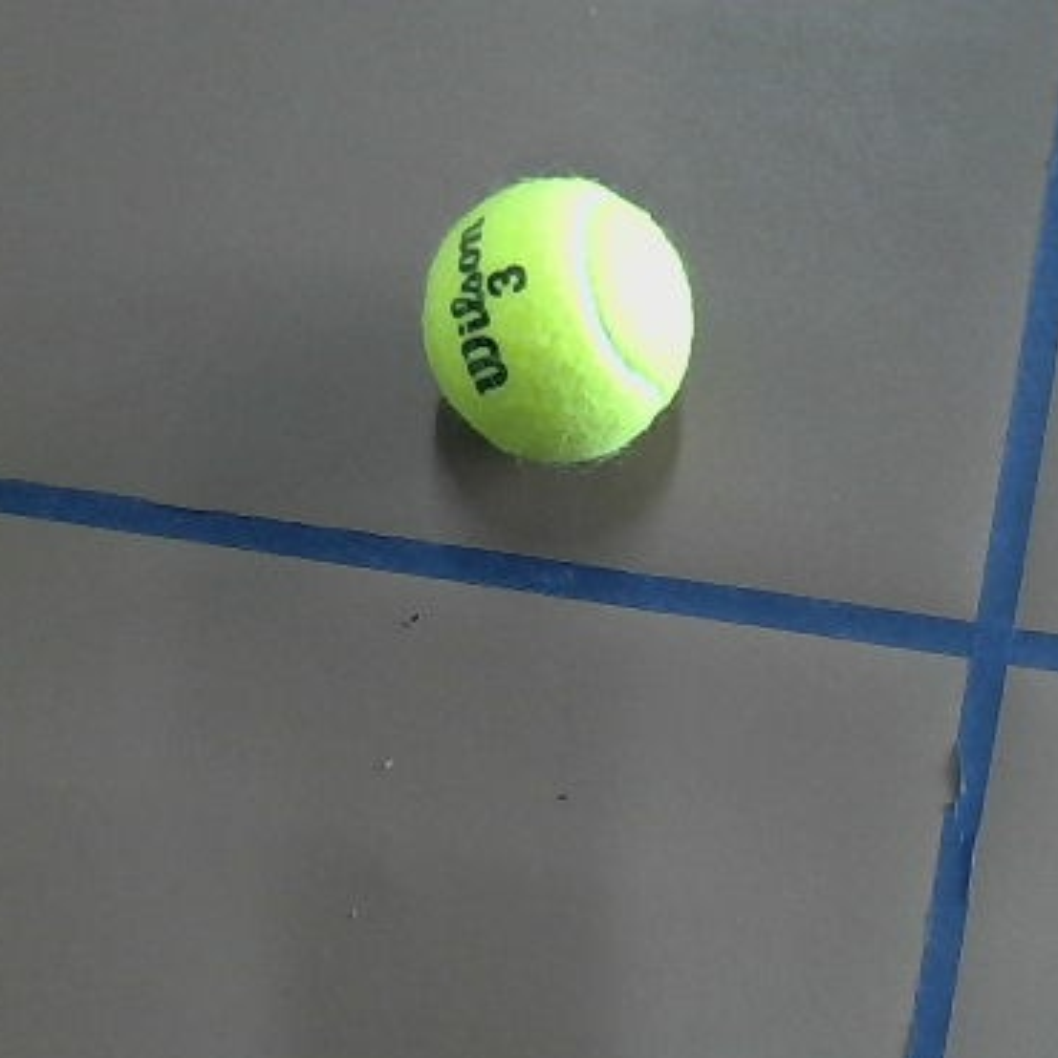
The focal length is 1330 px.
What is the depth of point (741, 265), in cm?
36.6
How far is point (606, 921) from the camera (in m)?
0.369
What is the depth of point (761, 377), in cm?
36.5
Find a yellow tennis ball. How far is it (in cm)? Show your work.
Location: (554, 288)
Endpoints: (559, 179), (559, 463)
Size in pixels = 463 − 179 = 284 px
Actual size ≈ 6.6 cm
Distance from the camera = focal length × actual size ÷ size in pixels = 1330 × 6.6 ÷ 284 = 30.9 cm
